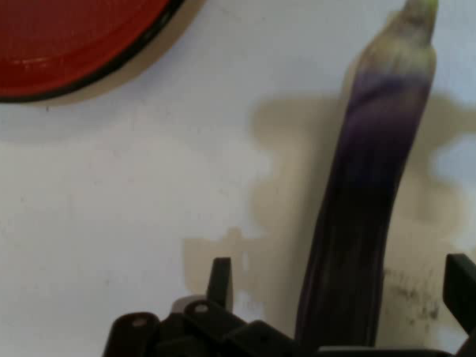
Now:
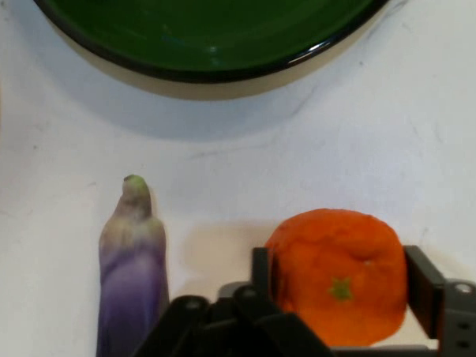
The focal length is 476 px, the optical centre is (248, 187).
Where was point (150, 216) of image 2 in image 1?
[429, 42]
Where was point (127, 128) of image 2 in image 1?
out of view
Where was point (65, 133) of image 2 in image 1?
out of view
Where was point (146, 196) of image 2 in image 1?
[433, 15]
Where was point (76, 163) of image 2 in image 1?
out of view
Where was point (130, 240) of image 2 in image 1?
[404, 68]
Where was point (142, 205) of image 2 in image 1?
[427, 27]
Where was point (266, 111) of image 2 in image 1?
out of view
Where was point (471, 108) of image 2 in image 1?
out of view
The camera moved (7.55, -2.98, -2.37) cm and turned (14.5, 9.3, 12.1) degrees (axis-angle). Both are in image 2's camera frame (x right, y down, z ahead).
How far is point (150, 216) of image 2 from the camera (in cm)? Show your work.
Same point in image 1: (429, 42)
Lens distortion: small
Without the rotation = (429, 42) rotated by (-14.5, -9.3, -12.1) degrees = (320, 146)
Parallax in x = 320 − 150 = 170 px
Pixels from centre = 320 − 248 = 72 px
Depth = (focal length × move right − pixels from centre × move ahead) ÷ parallax = (476 × 7.55 − 72 × (-2.37)) ÷ 170 = (3593.8 − (-170.64)) ÷ 170 = 3764.44 ÷ 170 = 22.1 cm
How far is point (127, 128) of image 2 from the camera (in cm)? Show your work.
Same point in image 1: out of view, so can't triangulate
Estimated depth ≈ 25.8 cm
